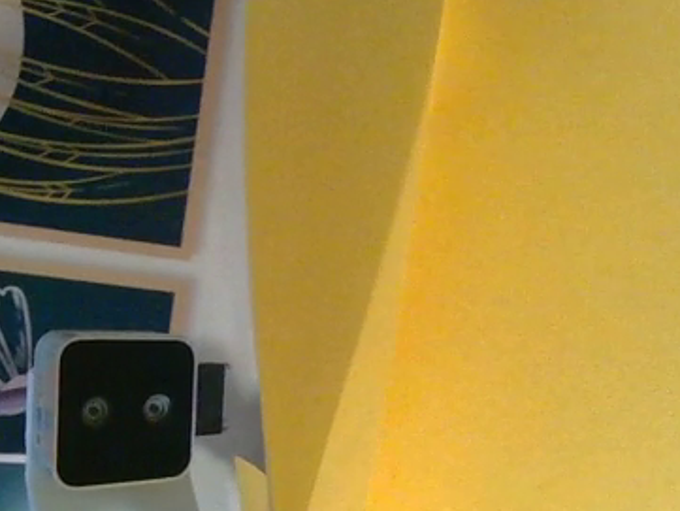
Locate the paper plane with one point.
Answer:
(637, 346)

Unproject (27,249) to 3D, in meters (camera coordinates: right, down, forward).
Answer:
(-0.285, -0.006, 0.655)

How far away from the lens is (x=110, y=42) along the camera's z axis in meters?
0.671

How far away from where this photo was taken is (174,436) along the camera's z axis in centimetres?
20.9

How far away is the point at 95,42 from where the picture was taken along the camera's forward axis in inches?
26.26

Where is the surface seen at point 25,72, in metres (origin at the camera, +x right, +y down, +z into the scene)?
(-0.278, -0.162, 0.649)

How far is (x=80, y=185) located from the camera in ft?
2.191

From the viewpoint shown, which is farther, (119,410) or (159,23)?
(159,23)

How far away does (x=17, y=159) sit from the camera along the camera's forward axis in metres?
0.650

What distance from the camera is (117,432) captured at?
20.0cm

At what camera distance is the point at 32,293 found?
658mm

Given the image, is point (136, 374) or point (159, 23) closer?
point (136, 374)

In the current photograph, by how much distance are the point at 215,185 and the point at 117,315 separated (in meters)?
0.154

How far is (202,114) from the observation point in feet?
2.293

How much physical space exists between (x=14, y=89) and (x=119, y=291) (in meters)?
0.201

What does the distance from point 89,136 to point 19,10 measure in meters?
0.121

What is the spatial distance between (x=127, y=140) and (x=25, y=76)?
0.103 m
